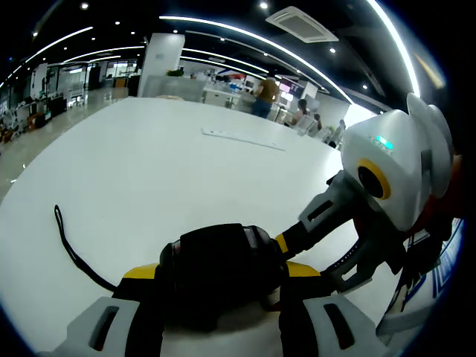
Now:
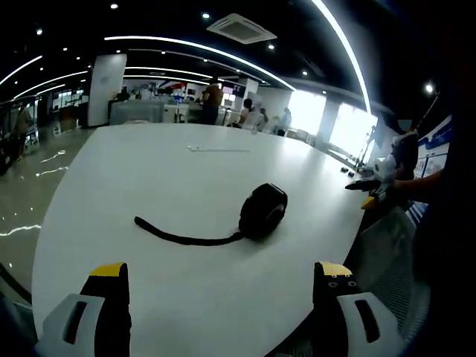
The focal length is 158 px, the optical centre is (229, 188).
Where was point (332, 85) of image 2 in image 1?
[390, 106]
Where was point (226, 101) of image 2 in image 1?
[281, 99]
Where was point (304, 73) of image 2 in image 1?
[364, 87]
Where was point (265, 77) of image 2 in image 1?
[325, 83]
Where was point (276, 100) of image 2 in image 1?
[333, 110]
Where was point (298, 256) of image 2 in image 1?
out of view
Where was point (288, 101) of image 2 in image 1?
[345, 114]
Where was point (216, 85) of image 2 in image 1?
[271, 80]
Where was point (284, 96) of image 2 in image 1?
[342, 108]
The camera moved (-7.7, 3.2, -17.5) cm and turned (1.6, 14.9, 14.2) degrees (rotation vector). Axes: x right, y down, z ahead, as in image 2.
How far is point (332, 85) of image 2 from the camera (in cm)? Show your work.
Match in image 1: (390, 106)
Lens distortion: too large to triangulate
Estimated depth ≈ 365.0 cm
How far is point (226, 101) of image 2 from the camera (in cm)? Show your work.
Match in image 1: (281, 99)
Lens distortion: too large to triangulate
Estimated depth ≈ 402.2 cm
